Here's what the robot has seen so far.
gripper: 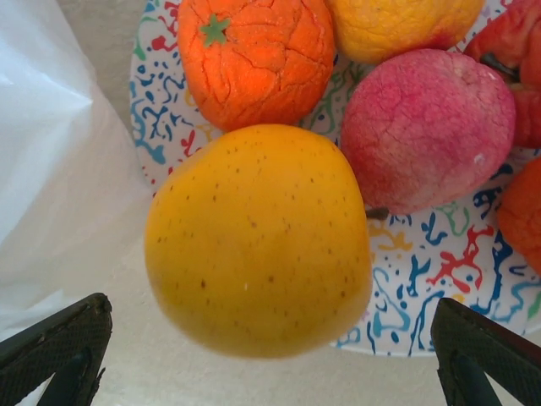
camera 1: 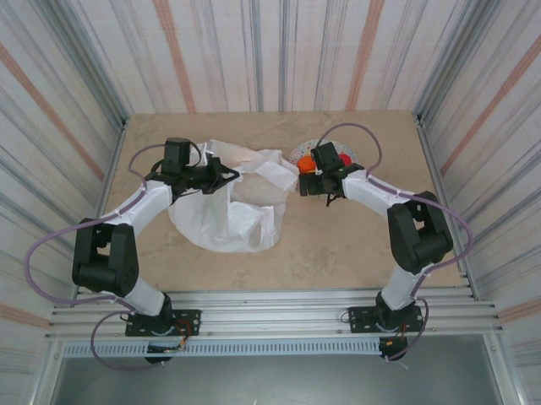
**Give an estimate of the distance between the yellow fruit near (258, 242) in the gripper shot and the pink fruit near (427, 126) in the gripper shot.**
Approx. 0.065 meters

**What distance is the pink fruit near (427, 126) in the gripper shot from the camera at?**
Approx. 0.102 meters

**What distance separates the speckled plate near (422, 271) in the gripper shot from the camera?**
Approx. 0.152 meters

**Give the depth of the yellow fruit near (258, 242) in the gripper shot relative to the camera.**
Approx. 0.081 meters

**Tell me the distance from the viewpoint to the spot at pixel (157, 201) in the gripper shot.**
Approx. 0.102 meters

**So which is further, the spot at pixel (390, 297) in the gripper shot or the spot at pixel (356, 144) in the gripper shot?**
The spot at pixel (390, 297) in the gripper shot

